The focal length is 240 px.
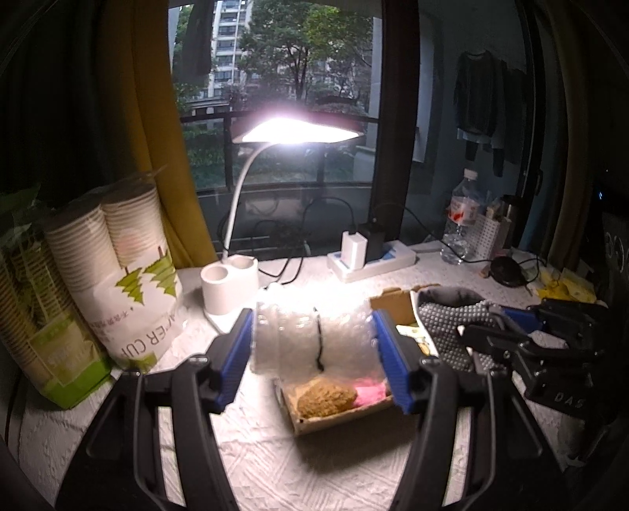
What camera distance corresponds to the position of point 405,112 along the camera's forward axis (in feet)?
1.487

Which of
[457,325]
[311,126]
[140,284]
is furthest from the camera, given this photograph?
[140,284]

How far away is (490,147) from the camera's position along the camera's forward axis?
1259 mm

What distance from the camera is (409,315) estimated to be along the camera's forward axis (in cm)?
32.4

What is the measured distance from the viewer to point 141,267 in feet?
0.701

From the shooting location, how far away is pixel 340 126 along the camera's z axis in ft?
0.633

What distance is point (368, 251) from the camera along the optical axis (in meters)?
0.441

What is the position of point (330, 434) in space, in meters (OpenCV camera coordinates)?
(0.019, 0.187, 0.198)

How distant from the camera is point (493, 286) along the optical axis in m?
0.426

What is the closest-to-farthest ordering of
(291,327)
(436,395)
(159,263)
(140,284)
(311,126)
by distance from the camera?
(436,395) < (291,327) < (311,126) < (140,284) < (159,263)

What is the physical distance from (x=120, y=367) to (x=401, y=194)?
65.4cm

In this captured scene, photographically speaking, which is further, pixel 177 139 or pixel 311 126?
pixel 177 139

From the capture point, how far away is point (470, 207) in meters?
0.431

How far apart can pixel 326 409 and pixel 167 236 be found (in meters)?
0.359

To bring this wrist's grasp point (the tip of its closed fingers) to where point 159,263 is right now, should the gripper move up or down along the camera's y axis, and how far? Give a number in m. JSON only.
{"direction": "up", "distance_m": 0.024}

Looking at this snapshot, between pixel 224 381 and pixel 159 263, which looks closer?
pixel 224 381

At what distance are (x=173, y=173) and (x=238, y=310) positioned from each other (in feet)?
0.775

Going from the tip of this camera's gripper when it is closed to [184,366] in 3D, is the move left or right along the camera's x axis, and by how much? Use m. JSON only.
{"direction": "left", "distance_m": 0.045}

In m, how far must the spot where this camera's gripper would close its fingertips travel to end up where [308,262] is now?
0.360

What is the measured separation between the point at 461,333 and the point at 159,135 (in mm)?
420

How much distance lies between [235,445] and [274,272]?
0.309 metres

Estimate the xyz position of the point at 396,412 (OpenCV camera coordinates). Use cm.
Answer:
(9.5, 18.0, 21.7)

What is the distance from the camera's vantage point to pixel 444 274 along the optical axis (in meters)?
0.470

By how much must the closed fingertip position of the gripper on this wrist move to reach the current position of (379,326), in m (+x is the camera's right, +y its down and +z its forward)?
(0.031, -0.001, -0.027)

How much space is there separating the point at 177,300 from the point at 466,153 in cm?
217.7

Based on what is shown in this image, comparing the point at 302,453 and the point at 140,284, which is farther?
the point at 140,284

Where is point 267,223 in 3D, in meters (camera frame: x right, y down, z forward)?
(-0.106, -0.071, 0.558)
